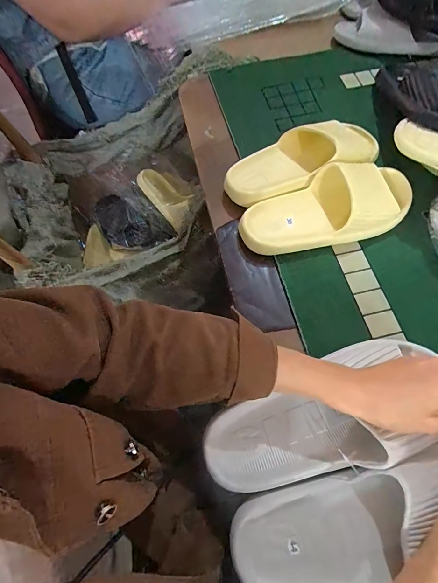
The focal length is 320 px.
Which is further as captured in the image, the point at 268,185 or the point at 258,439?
the point at 268,185

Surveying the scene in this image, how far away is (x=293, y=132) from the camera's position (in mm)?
486

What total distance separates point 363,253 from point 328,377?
8.83 inches

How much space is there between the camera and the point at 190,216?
688 mm

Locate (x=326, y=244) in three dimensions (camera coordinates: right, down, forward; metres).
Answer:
(0.148, -0.065, 0.436)

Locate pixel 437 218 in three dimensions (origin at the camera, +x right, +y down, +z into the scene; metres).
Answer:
(0.290, -0.096, 0.419)

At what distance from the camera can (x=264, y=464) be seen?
1.065 feet

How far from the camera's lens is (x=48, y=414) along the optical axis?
0.730ft

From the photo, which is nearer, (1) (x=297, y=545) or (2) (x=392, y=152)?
(1) (x=297, y=545)

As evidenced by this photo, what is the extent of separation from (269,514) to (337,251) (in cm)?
32.4

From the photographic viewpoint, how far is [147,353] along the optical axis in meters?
0.28

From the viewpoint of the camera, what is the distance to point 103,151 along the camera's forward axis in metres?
0.87

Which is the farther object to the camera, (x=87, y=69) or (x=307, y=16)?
(x=87, y=69)

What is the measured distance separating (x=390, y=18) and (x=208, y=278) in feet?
2.04

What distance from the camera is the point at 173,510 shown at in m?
0.35

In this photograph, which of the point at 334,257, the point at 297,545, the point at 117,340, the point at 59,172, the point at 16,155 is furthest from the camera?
the point at 59,172

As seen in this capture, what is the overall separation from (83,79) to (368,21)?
2.194 feet

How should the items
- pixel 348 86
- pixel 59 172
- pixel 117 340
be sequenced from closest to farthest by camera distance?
pixel 117 340 < pixel 348 86 < pixel 59 172

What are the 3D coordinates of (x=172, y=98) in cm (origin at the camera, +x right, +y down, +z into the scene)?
(-10.1, -41.8, 68.4)

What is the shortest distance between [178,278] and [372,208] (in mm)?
415

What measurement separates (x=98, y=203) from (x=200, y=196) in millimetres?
430

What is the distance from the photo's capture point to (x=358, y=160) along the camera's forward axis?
17.64 inches

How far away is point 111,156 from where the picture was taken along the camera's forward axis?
88.1 cm
